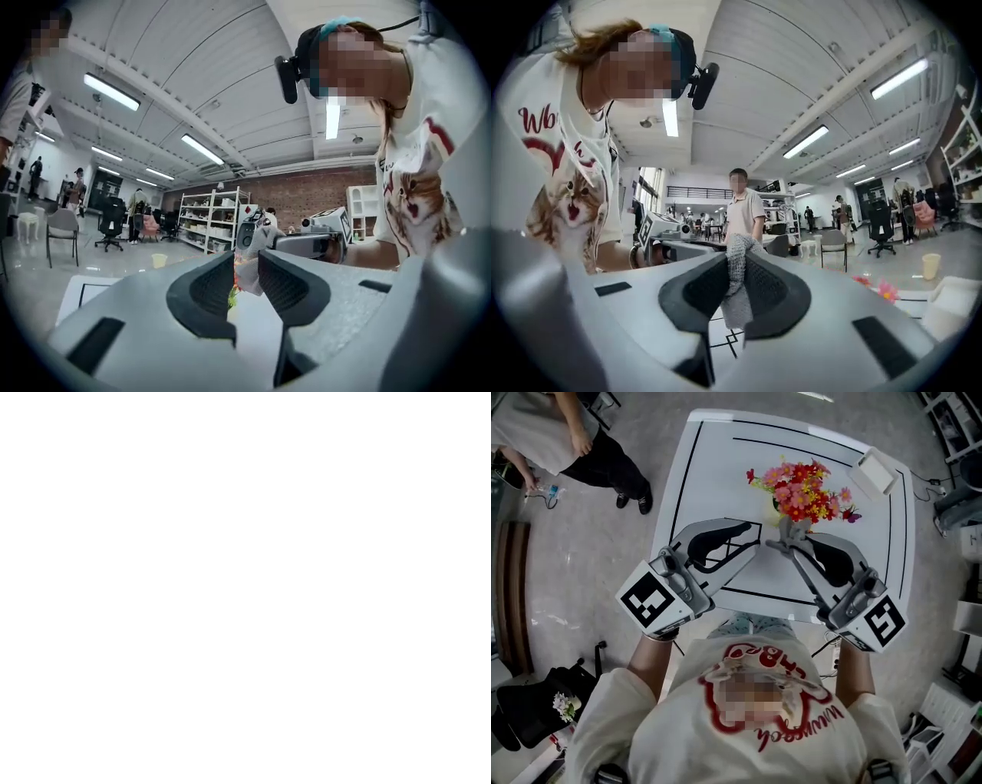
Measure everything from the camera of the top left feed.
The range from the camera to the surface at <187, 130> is 237 centimetres.
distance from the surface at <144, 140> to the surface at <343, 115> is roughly 485 centimetres
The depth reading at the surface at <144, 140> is 255 centimetres.
